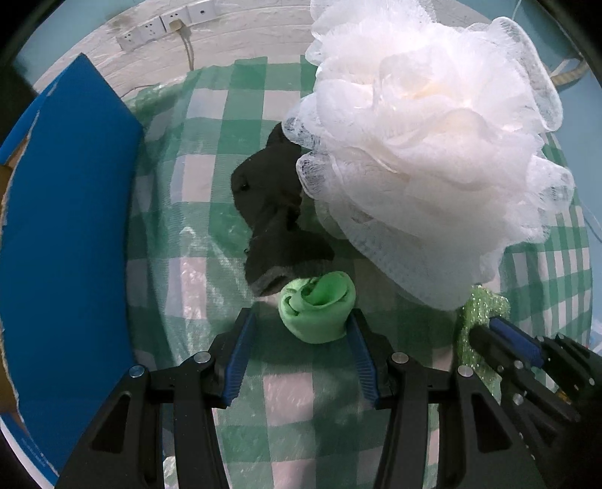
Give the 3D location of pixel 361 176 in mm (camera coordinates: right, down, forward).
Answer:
(22, -27, 75)

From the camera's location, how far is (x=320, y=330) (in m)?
0.11

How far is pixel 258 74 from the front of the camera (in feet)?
0.49

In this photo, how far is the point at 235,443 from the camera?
10.5 centimetres

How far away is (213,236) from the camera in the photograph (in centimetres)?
12.7

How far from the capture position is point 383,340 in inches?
3.55

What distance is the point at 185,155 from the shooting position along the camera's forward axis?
0.13 m

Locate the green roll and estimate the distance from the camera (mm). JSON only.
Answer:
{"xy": [318, 310], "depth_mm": 106}

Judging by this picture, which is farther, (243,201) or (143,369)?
(243,201)

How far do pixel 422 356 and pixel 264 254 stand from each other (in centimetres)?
12.6

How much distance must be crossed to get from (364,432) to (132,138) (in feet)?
0.98

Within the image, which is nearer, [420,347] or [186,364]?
[186,364]

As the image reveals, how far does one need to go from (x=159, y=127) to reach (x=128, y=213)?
0.256ft

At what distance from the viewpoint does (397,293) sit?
0.460 feet

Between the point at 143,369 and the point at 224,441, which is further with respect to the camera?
the point at 224,441

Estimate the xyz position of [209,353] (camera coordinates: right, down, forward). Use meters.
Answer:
(-0.035, 0.039, 0.080)

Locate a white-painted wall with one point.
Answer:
(233,41)

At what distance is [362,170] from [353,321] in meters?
0.07

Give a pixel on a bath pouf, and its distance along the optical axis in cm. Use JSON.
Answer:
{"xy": [433, 151], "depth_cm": 5.4}

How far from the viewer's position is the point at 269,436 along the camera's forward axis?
110 millimetres
